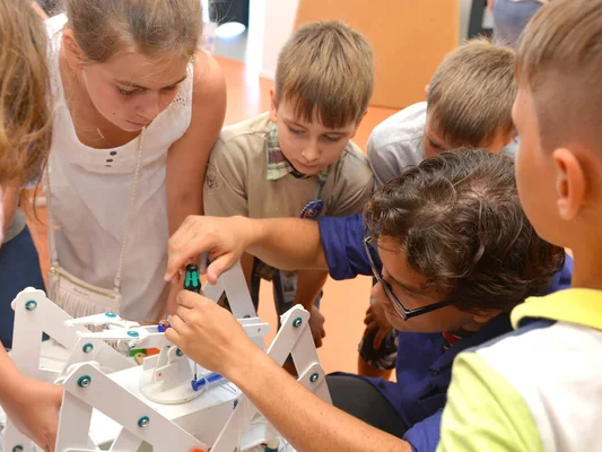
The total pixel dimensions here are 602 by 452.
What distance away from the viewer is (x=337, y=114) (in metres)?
1.22

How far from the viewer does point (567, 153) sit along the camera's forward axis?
0.54 metres

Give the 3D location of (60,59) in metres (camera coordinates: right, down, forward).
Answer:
(-0.44, -0.30, 1.22)

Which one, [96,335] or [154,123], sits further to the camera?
[154,123]

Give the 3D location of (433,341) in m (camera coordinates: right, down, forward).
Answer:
(0.22, 0.19, 1.12)

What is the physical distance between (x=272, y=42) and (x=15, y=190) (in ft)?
9.08

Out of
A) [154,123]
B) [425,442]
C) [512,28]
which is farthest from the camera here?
[512,28]

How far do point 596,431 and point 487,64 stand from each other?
0.92 m

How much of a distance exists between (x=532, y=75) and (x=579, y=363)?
0.24 m

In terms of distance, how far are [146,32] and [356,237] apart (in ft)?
1.64

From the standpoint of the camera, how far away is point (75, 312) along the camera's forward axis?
4.39ft

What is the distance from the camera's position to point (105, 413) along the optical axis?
0.83 metres

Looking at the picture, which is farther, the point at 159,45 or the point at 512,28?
the point at 512,28

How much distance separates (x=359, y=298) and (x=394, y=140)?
89 centimetres

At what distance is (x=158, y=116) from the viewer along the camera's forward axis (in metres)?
1.29

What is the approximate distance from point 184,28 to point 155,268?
587 millimetres

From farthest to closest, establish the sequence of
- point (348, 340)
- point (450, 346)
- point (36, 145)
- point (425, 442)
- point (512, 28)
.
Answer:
point (512, 28)
point (348, 340)
point (450, 346)
point (425, 442)
point (36, 145)

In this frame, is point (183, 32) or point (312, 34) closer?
point (183, 32)

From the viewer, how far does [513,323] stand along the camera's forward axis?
0.61m

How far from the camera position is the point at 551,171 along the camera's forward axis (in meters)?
0.57

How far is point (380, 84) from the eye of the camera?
10.3ft

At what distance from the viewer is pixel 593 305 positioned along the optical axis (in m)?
0.57

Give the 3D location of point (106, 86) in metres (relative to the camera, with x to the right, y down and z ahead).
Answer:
(-0.32, -0.23, 1.10)
